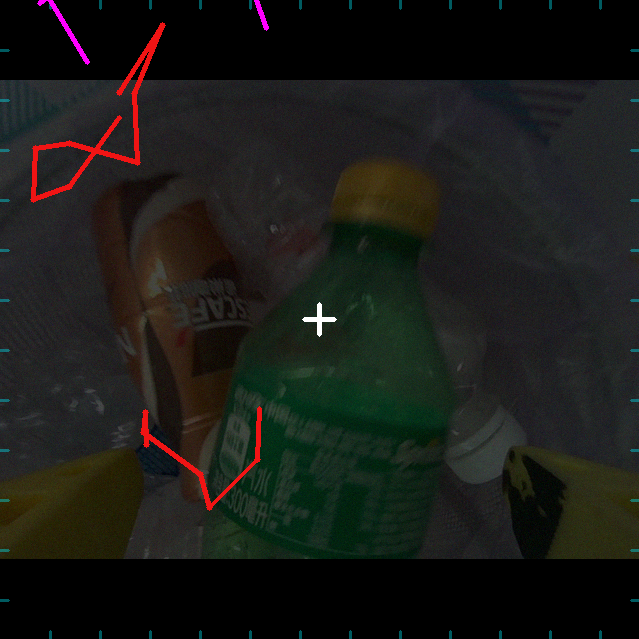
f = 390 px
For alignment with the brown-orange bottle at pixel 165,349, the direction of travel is left.
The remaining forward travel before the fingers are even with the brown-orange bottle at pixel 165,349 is 0.062 metres.
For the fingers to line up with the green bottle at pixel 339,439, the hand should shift 0.004 metres to the right.
